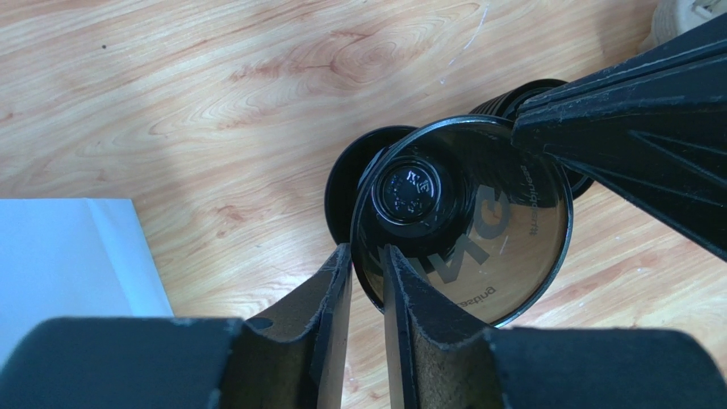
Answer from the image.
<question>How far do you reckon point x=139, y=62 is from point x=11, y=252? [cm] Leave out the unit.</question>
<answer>20</answer>
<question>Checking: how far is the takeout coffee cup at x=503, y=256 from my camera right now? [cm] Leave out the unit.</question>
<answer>17</answer>
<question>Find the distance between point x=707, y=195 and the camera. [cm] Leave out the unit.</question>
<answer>11</answer>
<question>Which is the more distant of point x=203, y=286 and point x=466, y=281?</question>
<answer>point x=203, y=286</answer>
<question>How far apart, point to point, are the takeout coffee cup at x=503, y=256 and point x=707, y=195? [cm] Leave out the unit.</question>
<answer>8</answer>
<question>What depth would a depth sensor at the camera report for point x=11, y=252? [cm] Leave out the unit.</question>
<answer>18</answer>
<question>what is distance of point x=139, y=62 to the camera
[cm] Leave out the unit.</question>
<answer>32</answer>
